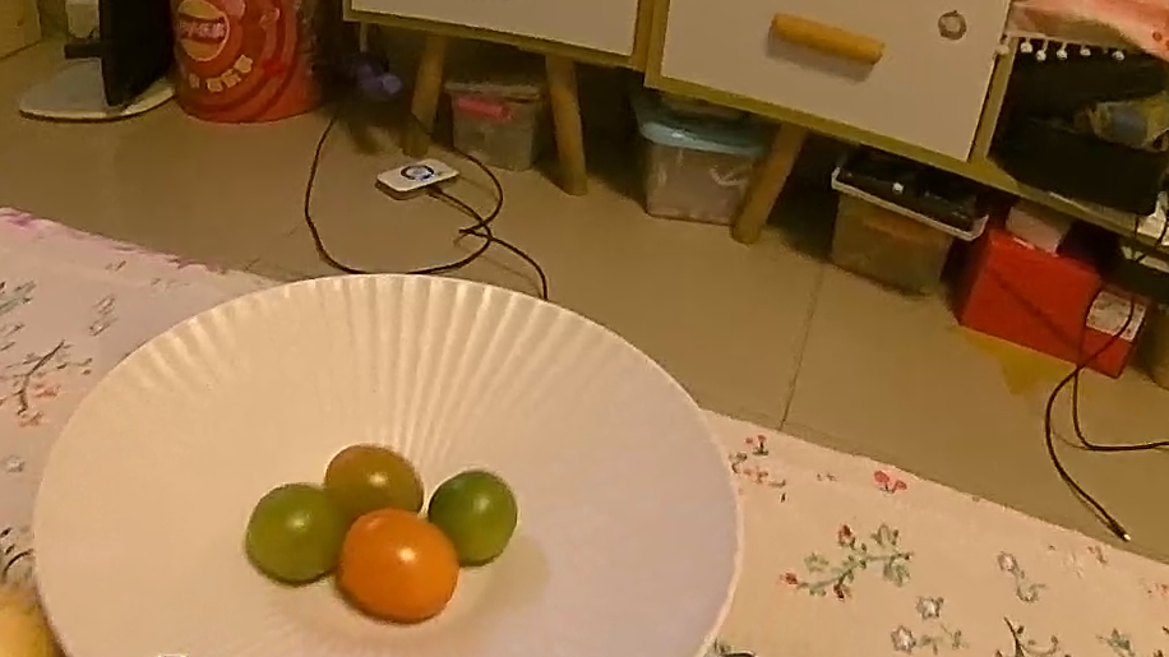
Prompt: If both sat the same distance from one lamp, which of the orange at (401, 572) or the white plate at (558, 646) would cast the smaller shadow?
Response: The orange

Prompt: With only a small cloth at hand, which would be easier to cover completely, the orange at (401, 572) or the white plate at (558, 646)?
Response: The orange

